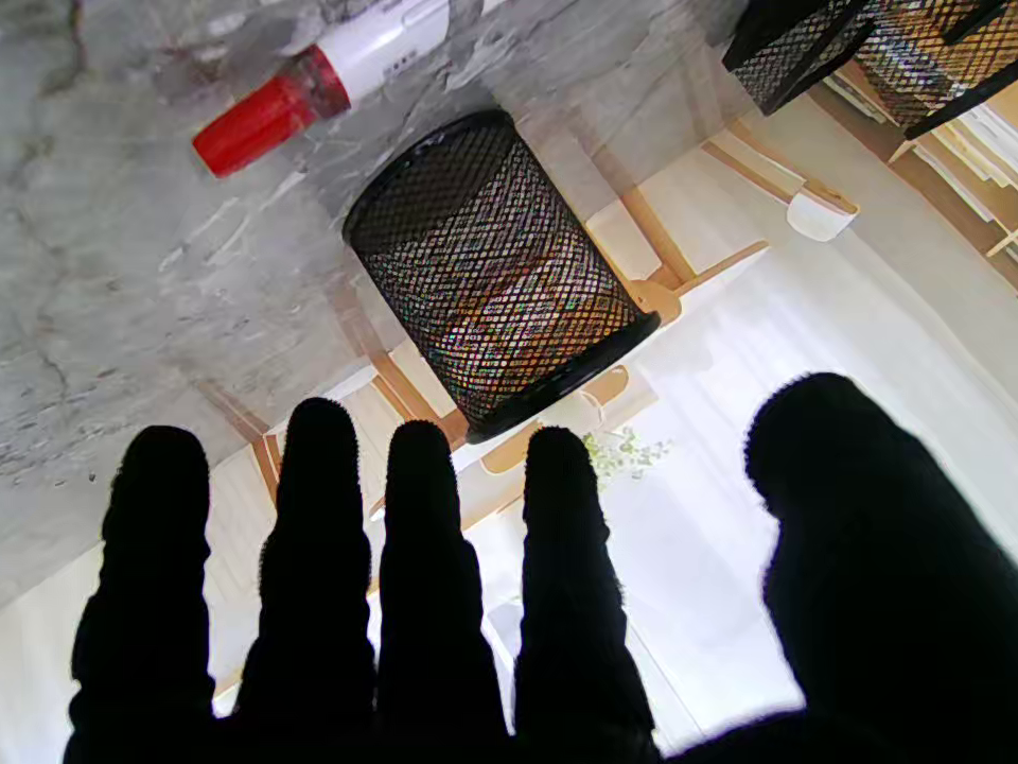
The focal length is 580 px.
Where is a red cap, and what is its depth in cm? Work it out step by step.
Pixel: (271, 115)
Endpoints: (202, 161), (304, 93)
Apparent span = √((304 − 202)² + (161 − 93)²) = 123 px
Actual span ≈ 2.6 cm
Distance from the camera = focal length × actual span ÷ apparent span = 580 × 2.6 ÷ 123 = 12.3 cm
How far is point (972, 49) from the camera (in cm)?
25.2
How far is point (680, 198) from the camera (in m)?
0.524
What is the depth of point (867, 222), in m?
0.495
